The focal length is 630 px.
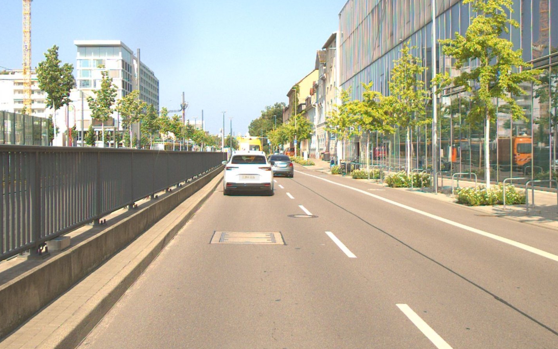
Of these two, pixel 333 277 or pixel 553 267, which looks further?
pixel 553 267

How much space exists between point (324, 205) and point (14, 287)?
1407cm

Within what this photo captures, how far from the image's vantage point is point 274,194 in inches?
895

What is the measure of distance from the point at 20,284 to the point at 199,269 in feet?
11.8

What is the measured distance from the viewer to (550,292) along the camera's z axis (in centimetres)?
736

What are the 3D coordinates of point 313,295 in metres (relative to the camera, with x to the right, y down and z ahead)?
(0.38, 1.24, 6.89)

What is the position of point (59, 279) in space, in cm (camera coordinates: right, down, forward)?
(-206, 94, 590)

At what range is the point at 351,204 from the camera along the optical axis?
1922 cm

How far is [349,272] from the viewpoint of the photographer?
8.13 metres

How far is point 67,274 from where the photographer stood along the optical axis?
20.2 ft

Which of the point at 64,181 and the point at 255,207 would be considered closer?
the point at 64,181

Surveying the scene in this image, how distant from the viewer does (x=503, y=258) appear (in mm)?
9587

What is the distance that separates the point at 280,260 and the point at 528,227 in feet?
24.1

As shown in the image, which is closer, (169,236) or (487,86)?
(169,236)

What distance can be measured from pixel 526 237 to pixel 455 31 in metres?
10.6

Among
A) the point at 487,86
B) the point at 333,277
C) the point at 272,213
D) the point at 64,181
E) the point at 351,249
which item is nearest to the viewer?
the point at 64,181

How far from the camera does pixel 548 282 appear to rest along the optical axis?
795cm

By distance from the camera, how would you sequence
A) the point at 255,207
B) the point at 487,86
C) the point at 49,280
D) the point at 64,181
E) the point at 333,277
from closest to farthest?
the point at 49,280 < the point at 64,181 < the point at 333,277 < the point at 255,207 < the point at 487,86

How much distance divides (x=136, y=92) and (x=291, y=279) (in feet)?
144

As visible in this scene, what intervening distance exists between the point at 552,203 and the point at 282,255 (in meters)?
12.3

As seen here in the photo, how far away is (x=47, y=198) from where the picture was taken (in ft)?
20.4

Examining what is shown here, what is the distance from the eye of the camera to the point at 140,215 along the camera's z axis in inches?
413

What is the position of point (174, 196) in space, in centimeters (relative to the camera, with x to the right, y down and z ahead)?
(-256, 52, 1545)
